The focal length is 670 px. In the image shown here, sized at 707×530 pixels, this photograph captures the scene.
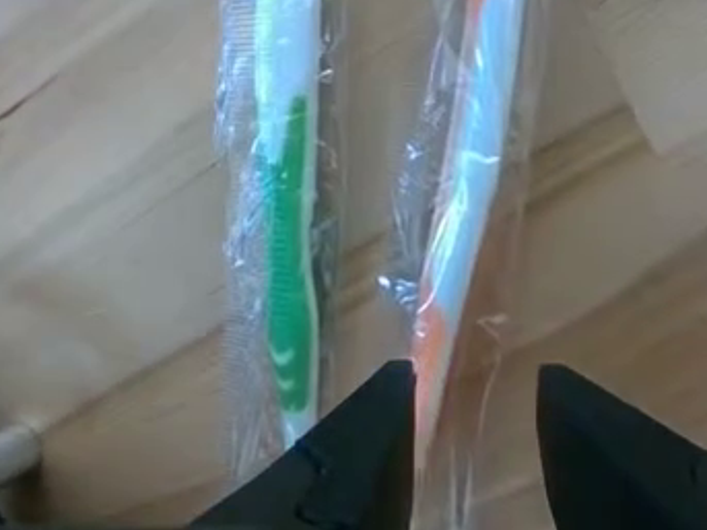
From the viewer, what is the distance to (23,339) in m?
0.159

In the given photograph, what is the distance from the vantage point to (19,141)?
0.499 ft

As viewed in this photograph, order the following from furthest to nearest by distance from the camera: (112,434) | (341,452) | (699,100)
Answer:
(112,434) > (699,100) > (341,452)

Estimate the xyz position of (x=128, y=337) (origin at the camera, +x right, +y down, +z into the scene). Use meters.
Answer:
(-0.049, 0.016, 0.151)

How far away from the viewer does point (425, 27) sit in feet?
0.406

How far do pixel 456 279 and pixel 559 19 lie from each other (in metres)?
0.050

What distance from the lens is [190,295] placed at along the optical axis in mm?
145

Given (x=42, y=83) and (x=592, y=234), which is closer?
(x=592, y=234)

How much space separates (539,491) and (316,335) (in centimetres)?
5.5

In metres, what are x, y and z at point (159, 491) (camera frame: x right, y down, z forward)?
(-0.044, 0.052, 0.155)

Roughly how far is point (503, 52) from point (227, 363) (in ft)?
0.276

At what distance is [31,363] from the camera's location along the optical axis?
0.524 feet

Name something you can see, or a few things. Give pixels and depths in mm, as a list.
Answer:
- green-handled toothbrush (285, 217): 132 mm
- orange-handled toothbrush (473, 194): 124 mm

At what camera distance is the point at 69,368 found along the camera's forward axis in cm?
15.7

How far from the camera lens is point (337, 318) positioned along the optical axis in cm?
13.7

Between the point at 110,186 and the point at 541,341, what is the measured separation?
9.5cm

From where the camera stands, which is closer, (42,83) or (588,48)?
(588,48)

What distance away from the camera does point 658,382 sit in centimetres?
12.0
